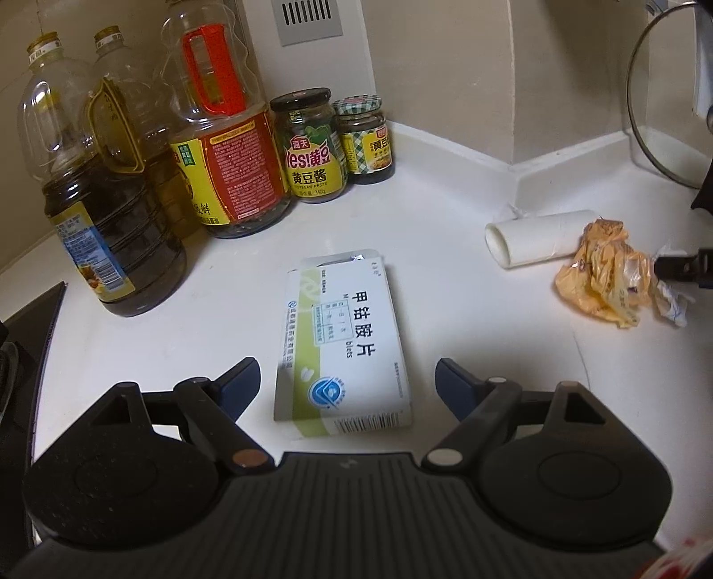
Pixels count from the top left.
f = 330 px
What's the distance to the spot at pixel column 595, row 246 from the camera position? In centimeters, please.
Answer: 18.3 centimeters
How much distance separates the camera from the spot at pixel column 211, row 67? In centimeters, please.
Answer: 23.7 centimeters
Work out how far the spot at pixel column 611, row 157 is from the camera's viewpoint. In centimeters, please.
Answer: 32.1 centimeters
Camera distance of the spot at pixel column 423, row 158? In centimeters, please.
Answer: 35.2 centimeters
